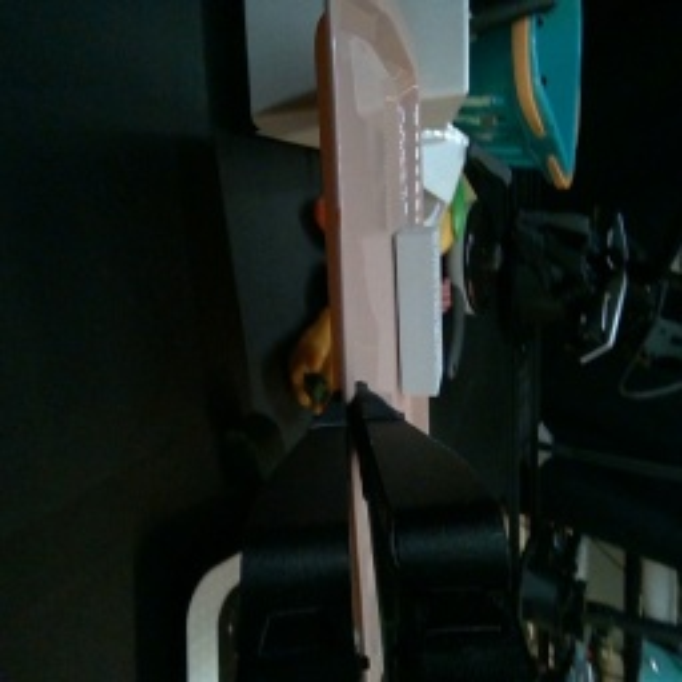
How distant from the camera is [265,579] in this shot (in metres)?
0.069

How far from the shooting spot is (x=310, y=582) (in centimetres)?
6.9

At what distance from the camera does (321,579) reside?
0.069m

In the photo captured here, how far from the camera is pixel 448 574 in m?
0.071

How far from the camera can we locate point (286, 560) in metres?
0.070

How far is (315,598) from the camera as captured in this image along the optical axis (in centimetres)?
6.9
